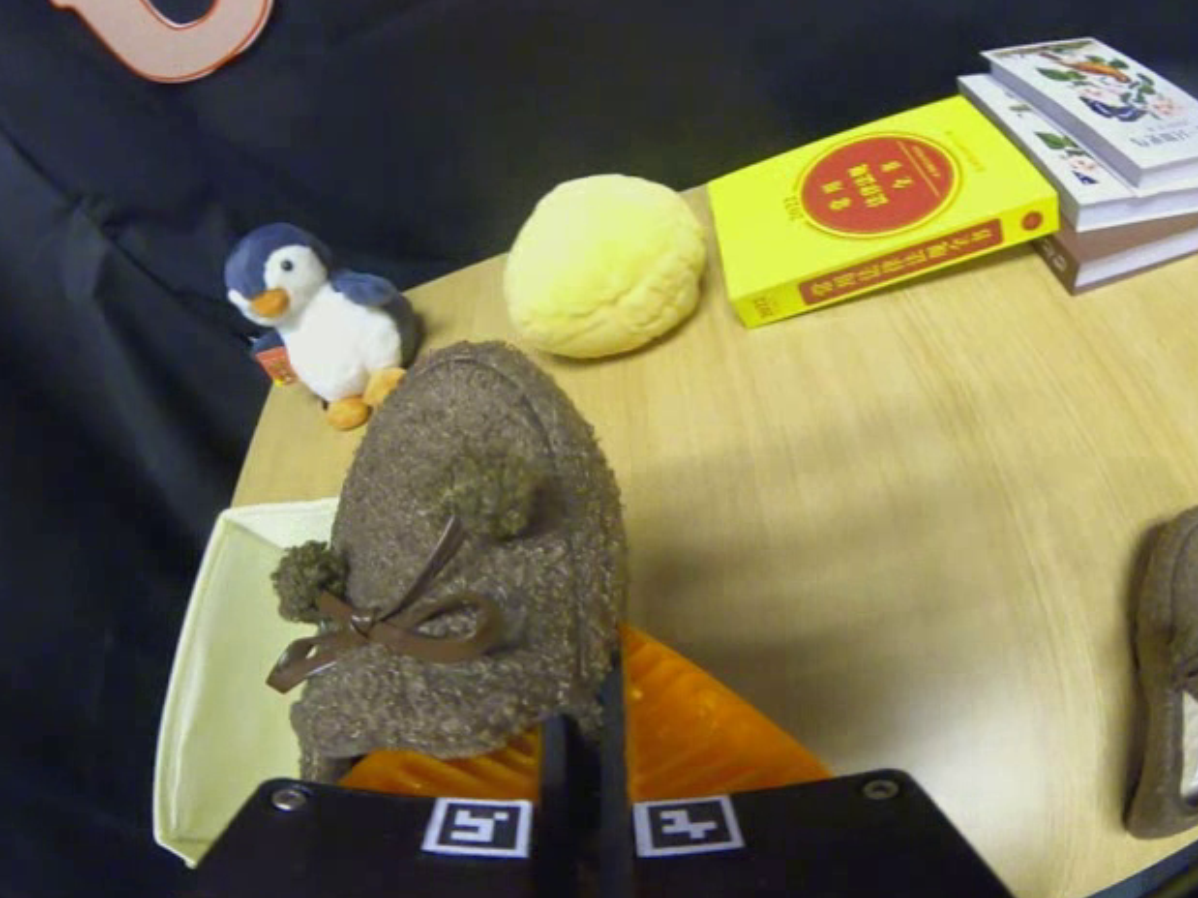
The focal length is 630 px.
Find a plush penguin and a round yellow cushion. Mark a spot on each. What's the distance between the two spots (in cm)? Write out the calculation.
Plush penguin: at (341, 316), depth ~ 56.8 cm
Round yellow cushion: at (608, 258), depth ~ 46.3 cm
Offset in the image plane ~ 25.1 cm
Depth offset = 56.8 - 46.3 = 10.5 cm
Straight-line distance = sqrt(offset in the image plane**2 + depth offset**2) = sqrt(25.1**2 + 10.5**2) = 27.2 cm
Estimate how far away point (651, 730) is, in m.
0.092
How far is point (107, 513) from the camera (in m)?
0.769
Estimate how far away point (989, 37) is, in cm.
48.2
